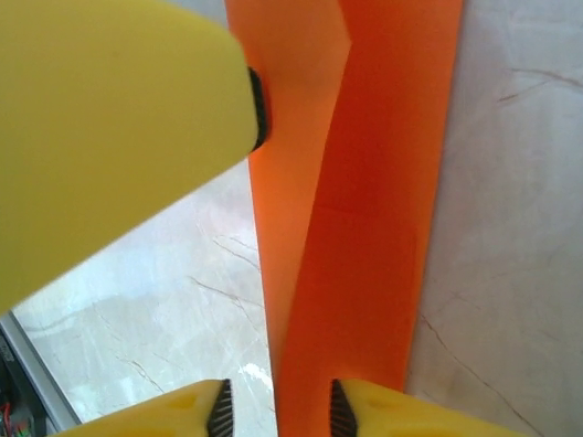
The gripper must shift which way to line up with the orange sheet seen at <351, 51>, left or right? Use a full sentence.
The side of the gripper that the orange sheet seen at <351, 51> is on is the right.
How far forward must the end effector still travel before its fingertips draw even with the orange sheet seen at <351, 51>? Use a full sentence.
Looking down the gripper's axis, the fingertips are behind the orange sheet seen at <351, 51> by 3.0 cm.
